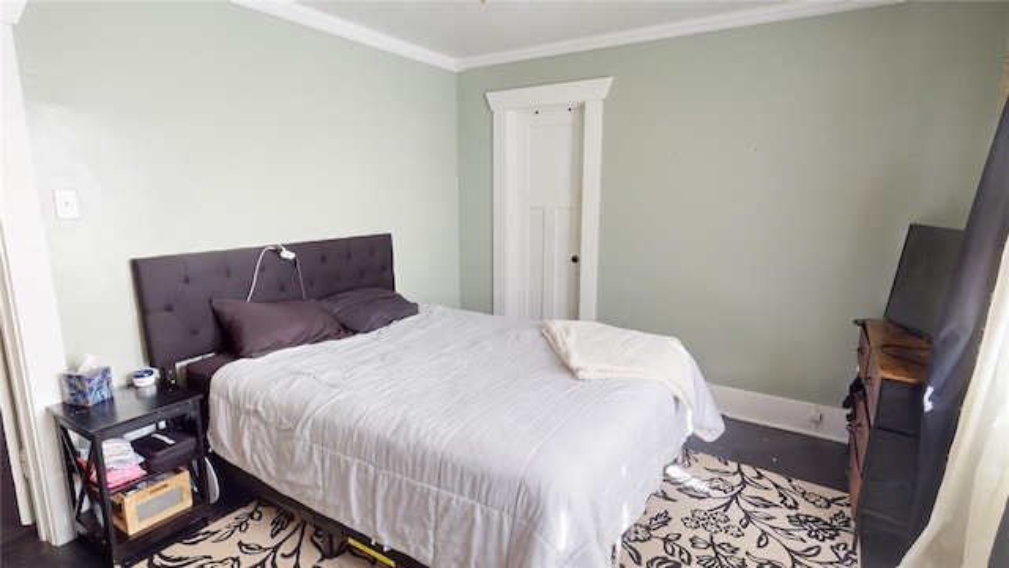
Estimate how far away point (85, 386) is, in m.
2.074
